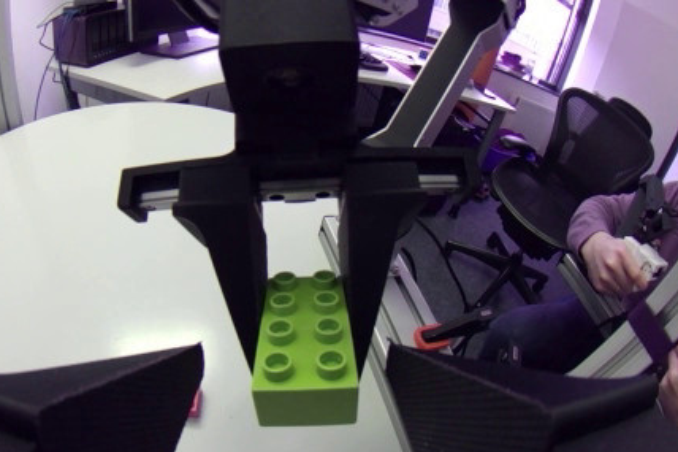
* **the green block near (308,343) grip opening (centimetres):** 3
* **camera-to-green block near (308,343) distance (centimetres):** 11
